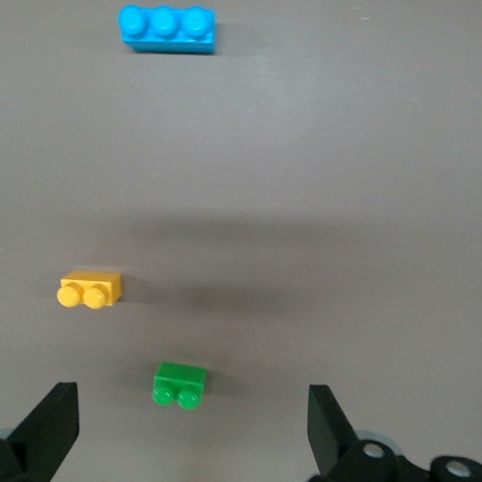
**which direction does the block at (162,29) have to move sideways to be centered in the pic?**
right

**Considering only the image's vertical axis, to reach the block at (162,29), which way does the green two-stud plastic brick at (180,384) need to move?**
up

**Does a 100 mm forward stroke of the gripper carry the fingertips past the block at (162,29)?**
no

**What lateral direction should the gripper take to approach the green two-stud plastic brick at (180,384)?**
left

